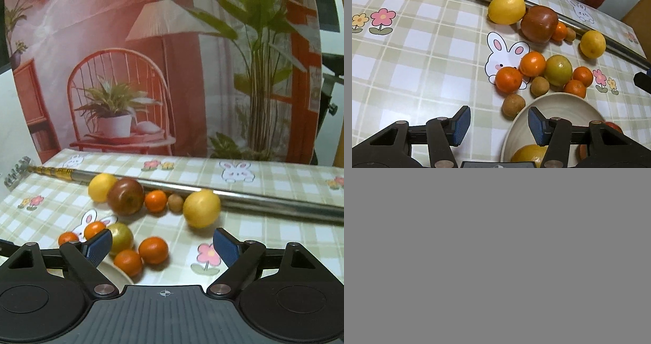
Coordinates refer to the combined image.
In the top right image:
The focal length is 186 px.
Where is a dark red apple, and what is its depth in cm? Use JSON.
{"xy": [539, 23], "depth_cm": 27.8}
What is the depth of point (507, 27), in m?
0.311
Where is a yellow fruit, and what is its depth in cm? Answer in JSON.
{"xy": [528, 152], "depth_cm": 17.0}
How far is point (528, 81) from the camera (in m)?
0.267
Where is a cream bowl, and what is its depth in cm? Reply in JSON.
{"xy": [554, 104], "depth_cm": 24.5}
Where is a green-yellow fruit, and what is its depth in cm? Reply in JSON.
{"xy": [559, 70], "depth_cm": 25.6}
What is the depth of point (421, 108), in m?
0.194
